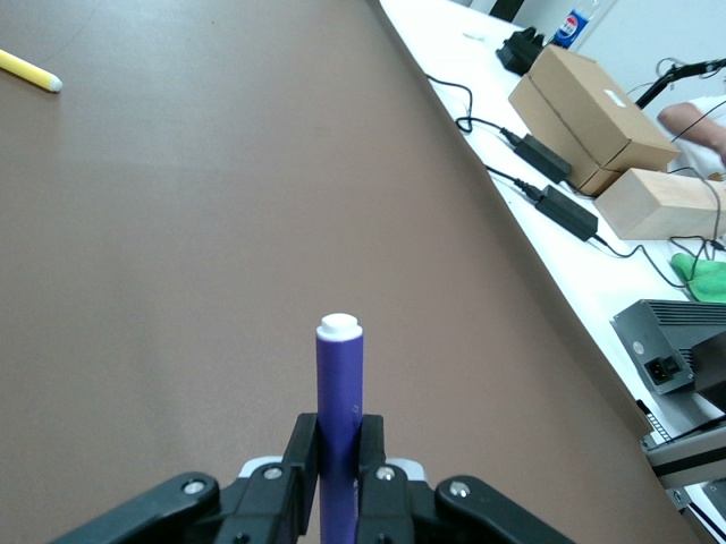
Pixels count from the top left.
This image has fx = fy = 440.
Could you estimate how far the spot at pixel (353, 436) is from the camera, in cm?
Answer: It's about 14.9 cm away.
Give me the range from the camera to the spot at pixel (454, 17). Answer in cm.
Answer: Somewhere near 118.4 cm.
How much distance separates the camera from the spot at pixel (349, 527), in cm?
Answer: Looks like 15.3 cm.
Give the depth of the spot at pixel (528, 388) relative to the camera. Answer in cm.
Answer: Estimated at 46.8 cm.
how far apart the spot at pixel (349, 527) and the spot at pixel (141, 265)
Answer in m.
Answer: Somewhere around 0.304 m.
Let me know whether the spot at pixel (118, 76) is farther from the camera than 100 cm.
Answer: no
